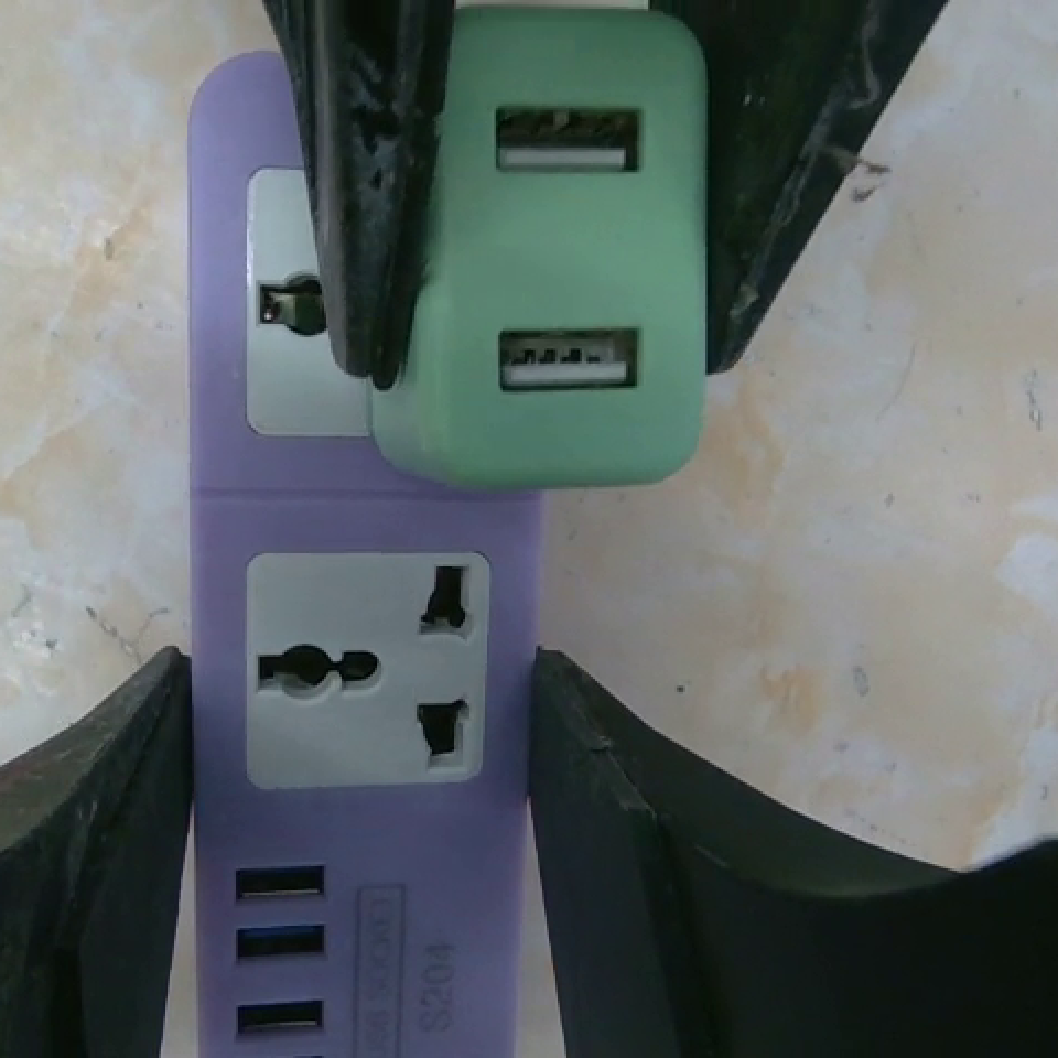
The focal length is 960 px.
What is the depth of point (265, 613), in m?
0.13
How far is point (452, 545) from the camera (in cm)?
12.9
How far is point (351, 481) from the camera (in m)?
0.12
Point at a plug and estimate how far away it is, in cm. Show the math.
Position in the image: (545, 397)
Edge pixels: (427, 246), (704, 252)
Size in pixels = √((704 - 427)² + (252 - 246)²) = 277 px
Actual size ≈ 2.3 cm
Distance = focal length × actual size / size in pixels = 960 × 2.3 / 277 = 8.0 cm
